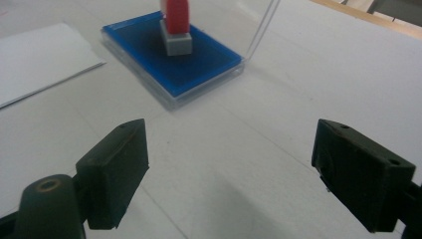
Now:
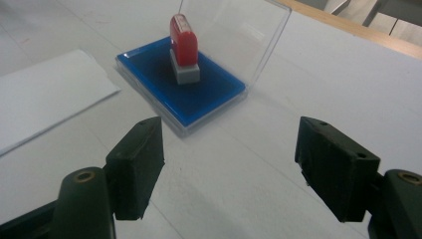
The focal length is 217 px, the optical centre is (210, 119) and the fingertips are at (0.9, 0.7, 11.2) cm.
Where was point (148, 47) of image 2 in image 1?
[137, 20]
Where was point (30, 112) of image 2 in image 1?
[1, 81]
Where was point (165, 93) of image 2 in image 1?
[153, 64]
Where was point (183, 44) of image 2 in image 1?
[173, 10]
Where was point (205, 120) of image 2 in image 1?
[197, 94]
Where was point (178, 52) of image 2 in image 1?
[168, 19]
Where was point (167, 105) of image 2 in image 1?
[155, 75]
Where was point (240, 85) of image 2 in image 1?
[235, 57]
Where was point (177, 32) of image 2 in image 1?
out of view
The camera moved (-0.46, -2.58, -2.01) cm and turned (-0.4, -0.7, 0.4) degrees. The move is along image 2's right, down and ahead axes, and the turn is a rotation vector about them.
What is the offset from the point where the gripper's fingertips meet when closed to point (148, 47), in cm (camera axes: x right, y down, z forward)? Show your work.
In image 1: (137, 20)
Lens distortion: small
With the camera's turn undone = (137, 20) rotated by (0.4, 0.7, -0.4) degrees = (139, 19)
Disparity in y = 19 - 47 = -28 px
Pixels from centre = 19 - 119 = -100 px
Depth = (focal length * move down - pixels from centre * move ahead) / disparity = (217 * (-2.58) - (-100) * (-2.01)) / (-28) = (-559.86 - 201) / (-28) = -760.86 / (-28) = 27.2 cm
Right of the camera = (x - centre x) * depth / focal length = (148 - 210) * 27.2 / 217 = -7.8 cm
Down from the camera = (y - centre y) * depth / focal length = (47 - 119) * 27.2 / 217 = -9.0 cm
From the fingertips = (right, down, depth) - fingertips = (-7.8, -9.0, 27.2) - (0.9, 0.7, 11.2) = (-8.7, -9.7, 16.0) cm
Between the fingers? no
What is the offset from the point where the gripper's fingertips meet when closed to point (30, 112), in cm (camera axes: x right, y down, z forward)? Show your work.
In image 1: (1, 81)
Lens distortion: small
With the camera's turn undone = (1, 81) rotated by (0.4, 0.7, -0.4) degrees = (6, 81)
Disparity in y = 81 - 112 = -31 px
Pixels from centre = 81 - 119 = -38 px
Depth = (focal length * move down - pixels from centre * move ahead) / disparity = (217 * (-2.58) - (-38) * (-2.01)) / (-31) = (-559.86 - 76.38) / (-31) = -636.24 / (-31) = 20.5 cm
Right of the camera ≈ -17.2 cm
Down from the camera ≈ -0.7 cm
From the fingertips = (right, down, depth) - fingertips = (-17.2, -0.7, 20.5) - (0.9, 0.7, 11.2) = (-18.1, -1.4, 9.3) cm
Between the fingers? no
